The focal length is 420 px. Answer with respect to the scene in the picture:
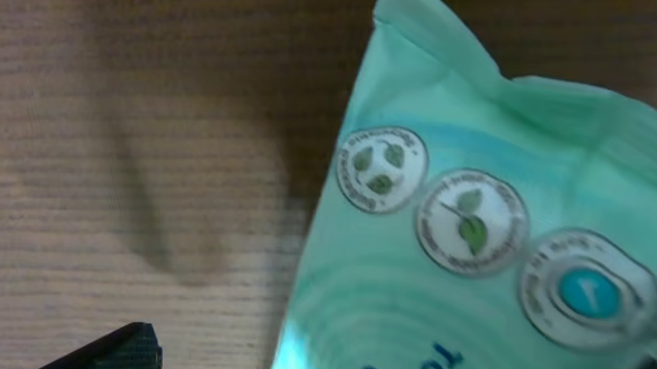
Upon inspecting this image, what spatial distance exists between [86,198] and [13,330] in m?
0.055

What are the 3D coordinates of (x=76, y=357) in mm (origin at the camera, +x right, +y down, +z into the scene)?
(-45, 31, 77)

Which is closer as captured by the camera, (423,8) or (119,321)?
(423,8)

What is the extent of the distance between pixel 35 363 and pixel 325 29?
13.0 centimetres

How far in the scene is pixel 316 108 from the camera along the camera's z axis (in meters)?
0.089

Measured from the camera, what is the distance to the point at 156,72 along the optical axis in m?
0.091

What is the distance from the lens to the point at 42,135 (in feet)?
0.330

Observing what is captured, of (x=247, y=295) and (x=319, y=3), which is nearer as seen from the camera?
(x=319, y=3)

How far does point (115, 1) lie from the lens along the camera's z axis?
87 mm

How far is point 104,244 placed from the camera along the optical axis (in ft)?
0.361

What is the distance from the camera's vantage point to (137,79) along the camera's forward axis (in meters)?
0.092

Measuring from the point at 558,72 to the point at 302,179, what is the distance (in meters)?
0.057

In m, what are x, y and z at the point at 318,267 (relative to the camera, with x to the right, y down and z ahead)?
(-0.002, 0.013, 0.067)

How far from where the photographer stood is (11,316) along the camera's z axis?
0.124 metres

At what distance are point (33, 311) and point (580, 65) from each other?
0.492ft

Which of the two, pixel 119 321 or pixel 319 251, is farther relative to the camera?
pixel 119 321

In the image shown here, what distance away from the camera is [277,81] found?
0.289 feet

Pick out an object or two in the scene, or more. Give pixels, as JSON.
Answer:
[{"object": "packet", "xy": [488, 238]}]
